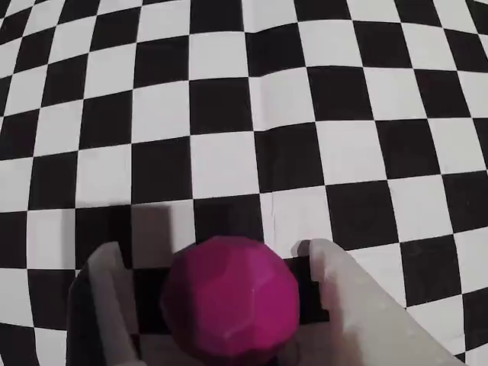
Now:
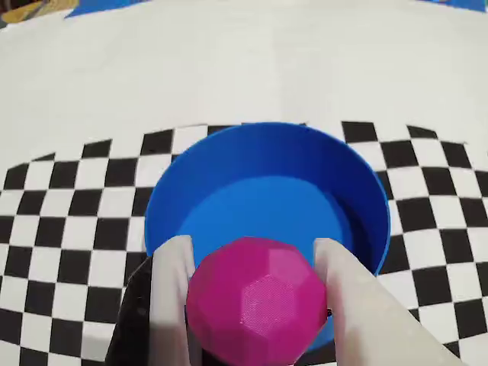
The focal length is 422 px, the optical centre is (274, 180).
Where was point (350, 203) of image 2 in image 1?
out of view
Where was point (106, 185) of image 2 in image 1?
out of view
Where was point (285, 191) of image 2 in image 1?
out of view
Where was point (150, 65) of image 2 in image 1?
out of view
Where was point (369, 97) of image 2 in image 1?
out of view
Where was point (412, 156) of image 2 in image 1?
out of view
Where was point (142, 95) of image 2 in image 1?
out of view
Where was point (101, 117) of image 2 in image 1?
out of view
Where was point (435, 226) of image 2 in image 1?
out of view
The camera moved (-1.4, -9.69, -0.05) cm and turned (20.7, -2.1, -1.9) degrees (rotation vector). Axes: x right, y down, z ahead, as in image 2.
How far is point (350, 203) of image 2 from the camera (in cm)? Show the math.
Match in image 1: out of view, so can't triangulate
Depth by eye ≈ 20.6 cm
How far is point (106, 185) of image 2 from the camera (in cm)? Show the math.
Match in image 1: out of view, so can't triangulate
Depth by eye ≈ 22.3 cm
